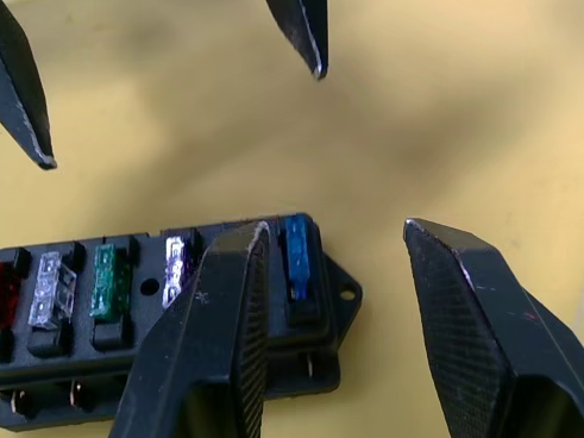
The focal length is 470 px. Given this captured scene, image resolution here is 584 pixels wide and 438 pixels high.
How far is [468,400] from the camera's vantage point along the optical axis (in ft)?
0.233

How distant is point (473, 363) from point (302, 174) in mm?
111

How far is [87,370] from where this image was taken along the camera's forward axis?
0.120m

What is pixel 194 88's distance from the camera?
0.195 m

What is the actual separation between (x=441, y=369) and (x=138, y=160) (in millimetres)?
137

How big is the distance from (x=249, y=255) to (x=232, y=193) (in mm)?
92

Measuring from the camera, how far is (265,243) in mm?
99

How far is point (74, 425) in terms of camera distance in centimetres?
13.4

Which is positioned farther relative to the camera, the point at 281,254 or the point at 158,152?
the point at 158,152

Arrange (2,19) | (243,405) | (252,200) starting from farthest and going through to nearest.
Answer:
(252,200) → (2,19) → (243,405)

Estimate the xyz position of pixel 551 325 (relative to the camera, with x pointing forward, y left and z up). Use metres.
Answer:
(0.064, -0.036, -0.015)

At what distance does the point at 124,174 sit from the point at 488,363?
14.8cm

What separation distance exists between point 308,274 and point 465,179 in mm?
81

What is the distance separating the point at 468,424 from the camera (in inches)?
2.81

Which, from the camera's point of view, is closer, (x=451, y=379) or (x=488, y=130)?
(x=451, y=379)

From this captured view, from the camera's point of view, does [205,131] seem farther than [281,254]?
Yes

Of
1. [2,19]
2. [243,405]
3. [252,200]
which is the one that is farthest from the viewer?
[252,200]

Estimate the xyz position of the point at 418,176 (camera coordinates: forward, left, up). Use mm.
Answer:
(169, -46, 16)

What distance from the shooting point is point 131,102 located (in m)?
0.193

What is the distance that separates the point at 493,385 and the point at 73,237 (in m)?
0.145

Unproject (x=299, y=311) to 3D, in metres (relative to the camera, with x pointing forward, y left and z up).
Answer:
(0.114, -0.002, -0.022)

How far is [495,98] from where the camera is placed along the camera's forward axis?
18.6 cm

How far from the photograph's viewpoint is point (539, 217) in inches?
6.23
